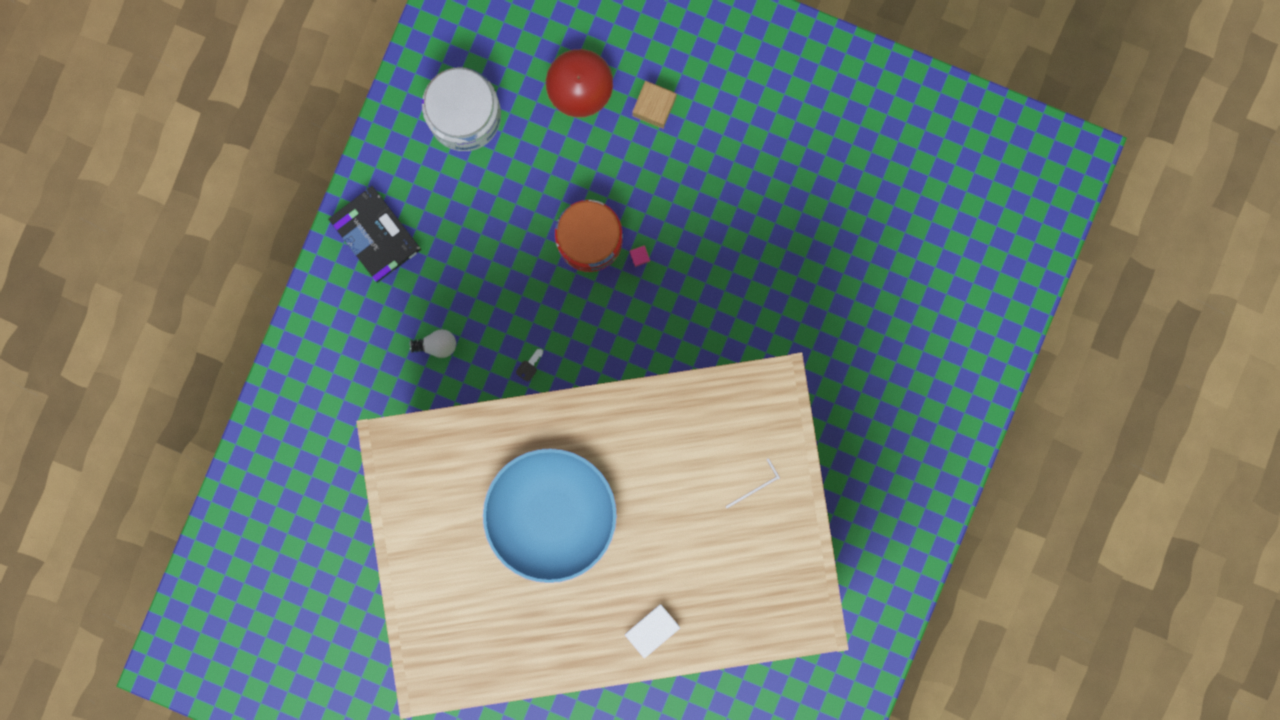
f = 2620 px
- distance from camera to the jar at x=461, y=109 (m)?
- 3.01 m
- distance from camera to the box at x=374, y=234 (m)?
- 3.08 m
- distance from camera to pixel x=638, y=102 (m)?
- 3.08 m
